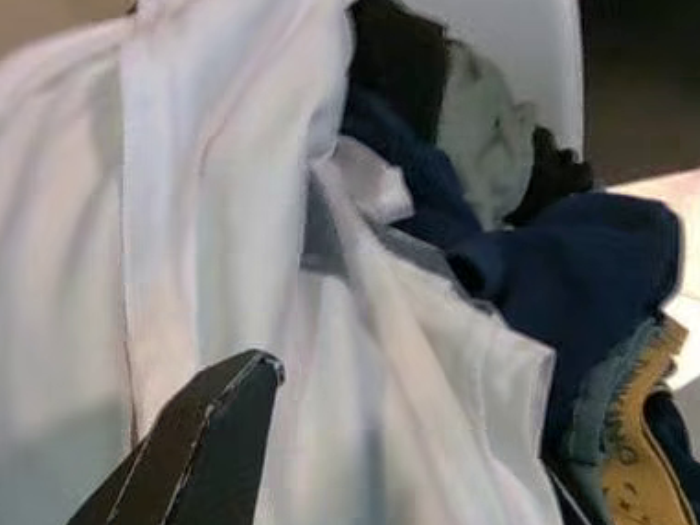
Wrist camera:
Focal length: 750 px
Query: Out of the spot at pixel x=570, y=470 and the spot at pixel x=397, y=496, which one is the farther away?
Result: The spot at pixel x=570, y=470
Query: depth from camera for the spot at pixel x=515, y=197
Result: 36.5 cm
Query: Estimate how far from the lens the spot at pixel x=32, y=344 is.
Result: 21.4 cm
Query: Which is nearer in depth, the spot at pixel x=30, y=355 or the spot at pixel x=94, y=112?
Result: The spot at pixel x=30, y=355
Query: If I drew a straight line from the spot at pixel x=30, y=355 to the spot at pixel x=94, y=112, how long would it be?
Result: 8.6 cm
